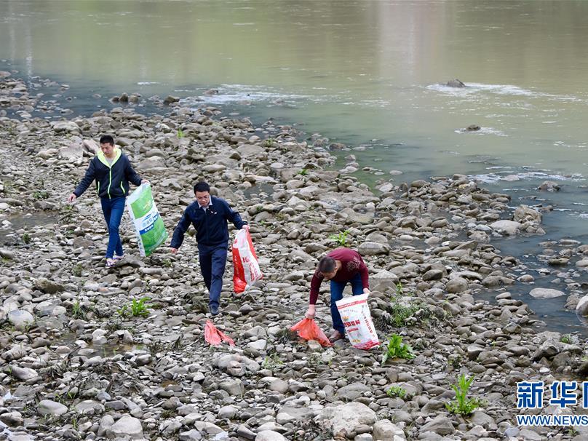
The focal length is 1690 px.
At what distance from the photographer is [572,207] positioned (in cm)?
3206

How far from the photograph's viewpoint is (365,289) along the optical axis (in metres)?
19.1

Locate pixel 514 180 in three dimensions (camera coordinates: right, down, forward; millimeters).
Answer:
(4622, -833, 35380)

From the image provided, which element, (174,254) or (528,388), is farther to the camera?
(174,254)

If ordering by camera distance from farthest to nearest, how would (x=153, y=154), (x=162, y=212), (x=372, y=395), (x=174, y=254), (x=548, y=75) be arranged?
(x=548, y=75) > (x=153, y=154) > (x=162, y=212) > (x=174, y=254) > (x=372, y=395)

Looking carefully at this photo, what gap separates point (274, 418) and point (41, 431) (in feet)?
7.21

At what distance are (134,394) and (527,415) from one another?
3.92 metres

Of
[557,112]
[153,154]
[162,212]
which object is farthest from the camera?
[557,112]

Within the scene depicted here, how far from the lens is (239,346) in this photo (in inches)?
766

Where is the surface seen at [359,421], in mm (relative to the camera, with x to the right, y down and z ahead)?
(607, 1876, 15723)

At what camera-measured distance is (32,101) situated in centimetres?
5330

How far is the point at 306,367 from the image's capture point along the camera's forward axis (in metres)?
18.4

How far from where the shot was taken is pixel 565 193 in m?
33.8

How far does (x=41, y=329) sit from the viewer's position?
19.9 meters

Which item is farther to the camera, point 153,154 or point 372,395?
point 153,154

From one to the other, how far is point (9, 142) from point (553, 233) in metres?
16.1

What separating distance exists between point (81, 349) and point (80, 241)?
7.60 meters

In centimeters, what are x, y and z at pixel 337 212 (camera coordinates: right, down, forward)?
(79, -15, 3087)

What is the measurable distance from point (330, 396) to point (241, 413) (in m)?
1.18

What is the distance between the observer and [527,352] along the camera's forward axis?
19.6m

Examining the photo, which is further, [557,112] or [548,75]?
[548,75]

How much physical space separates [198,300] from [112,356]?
3.16m

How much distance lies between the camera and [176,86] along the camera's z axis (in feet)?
195
